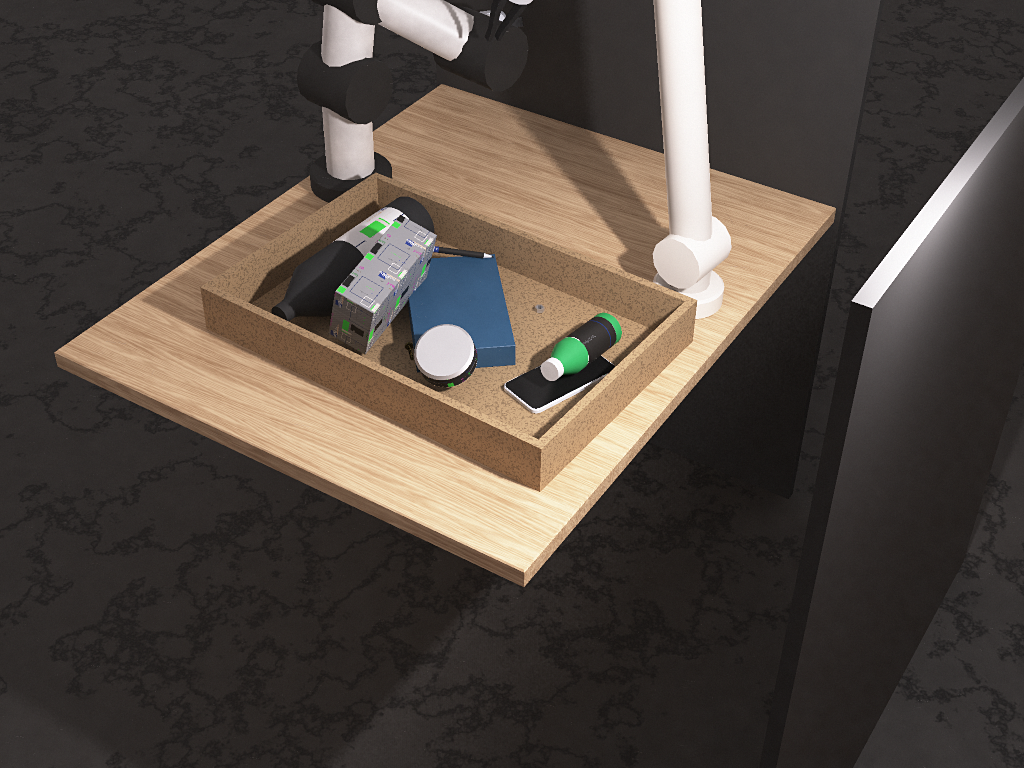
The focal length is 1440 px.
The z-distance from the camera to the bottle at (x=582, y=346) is 202 cm.
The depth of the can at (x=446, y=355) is 200 cm.
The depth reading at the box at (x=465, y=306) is 213 cm.
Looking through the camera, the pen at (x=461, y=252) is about 222 cm away.
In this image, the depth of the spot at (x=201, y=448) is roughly 294 cm.
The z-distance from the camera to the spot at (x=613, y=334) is 207 cm.
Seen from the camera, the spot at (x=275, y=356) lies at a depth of 208 cm.
